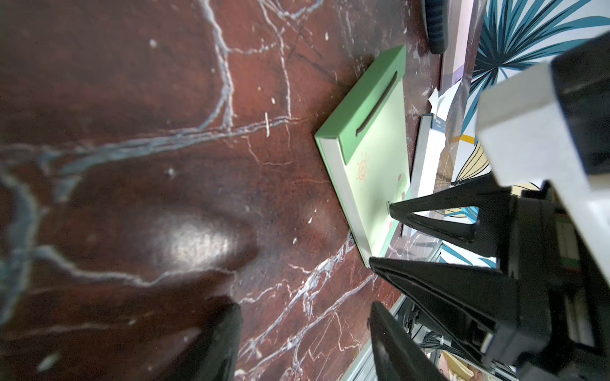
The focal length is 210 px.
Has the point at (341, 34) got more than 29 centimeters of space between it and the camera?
No
